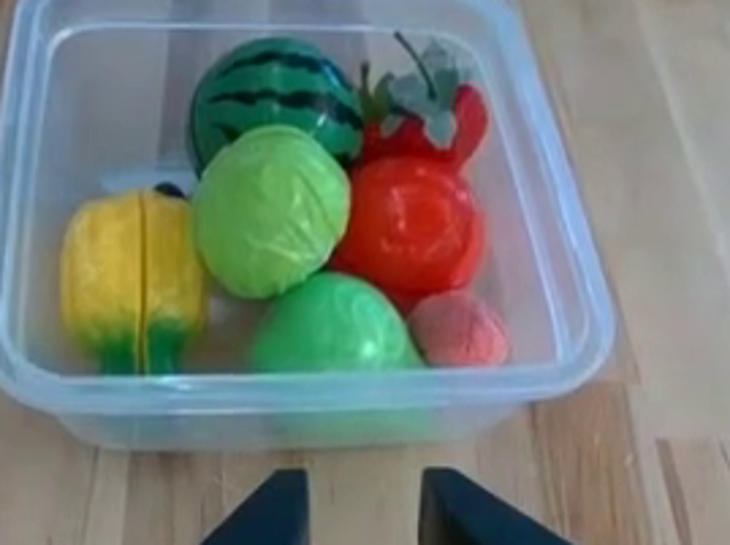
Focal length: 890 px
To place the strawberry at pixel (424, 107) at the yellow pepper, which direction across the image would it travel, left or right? left
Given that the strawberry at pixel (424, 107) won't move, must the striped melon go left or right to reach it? right
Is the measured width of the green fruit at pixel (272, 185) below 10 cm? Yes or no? yes
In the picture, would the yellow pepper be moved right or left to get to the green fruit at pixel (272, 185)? right
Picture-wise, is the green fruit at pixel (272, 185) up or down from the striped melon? down
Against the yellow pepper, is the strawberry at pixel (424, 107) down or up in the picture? up
